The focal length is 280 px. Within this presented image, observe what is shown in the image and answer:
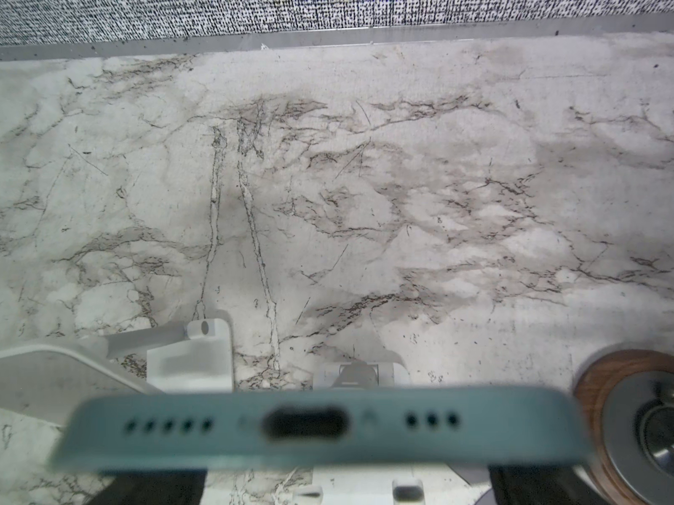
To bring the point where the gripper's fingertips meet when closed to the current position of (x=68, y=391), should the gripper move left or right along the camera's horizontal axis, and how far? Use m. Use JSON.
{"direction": "left", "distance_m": 0.111}

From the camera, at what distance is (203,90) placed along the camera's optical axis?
27.9 cm

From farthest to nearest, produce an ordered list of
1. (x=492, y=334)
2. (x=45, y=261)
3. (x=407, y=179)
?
(x=45, y=261)
(x=407, y=179)
(x=492, y=334)

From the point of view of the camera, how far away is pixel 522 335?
0.187 metres

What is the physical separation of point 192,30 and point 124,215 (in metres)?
0.198

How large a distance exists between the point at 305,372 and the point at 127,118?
0.936 feet

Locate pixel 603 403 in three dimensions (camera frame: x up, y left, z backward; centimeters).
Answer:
(-8.4, -15.9, -16.3)

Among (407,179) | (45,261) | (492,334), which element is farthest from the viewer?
(45,261)

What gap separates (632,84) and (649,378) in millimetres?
209

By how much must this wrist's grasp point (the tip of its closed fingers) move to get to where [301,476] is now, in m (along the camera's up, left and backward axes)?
(-0.086, 0.025, -0.089)

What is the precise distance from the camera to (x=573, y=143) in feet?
0.706

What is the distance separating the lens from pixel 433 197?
22.0cm

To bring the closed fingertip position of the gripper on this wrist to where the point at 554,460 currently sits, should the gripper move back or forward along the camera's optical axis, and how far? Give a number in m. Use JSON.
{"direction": "back", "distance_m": 0.051}

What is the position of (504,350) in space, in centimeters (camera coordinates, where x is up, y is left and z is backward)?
(-6.2, -11.3, -18.7)

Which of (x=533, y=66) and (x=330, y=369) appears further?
(x=533, y=66)

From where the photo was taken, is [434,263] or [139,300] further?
[139,300]

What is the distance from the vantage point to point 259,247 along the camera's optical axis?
230 millimetres

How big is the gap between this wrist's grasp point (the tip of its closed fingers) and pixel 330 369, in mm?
101

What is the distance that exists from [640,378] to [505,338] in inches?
2.93

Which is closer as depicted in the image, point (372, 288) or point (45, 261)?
point (372, 288)

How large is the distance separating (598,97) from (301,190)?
24.6 cm

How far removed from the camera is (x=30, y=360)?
9.9 centimetres

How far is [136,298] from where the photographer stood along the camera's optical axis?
0.233 metres

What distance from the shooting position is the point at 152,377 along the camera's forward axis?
0.688 feet

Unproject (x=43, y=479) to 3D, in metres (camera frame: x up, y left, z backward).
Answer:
(-0.154, 0.213, -0.207)

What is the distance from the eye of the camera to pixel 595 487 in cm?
16.3

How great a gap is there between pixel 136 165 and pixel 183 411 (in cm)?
28.7
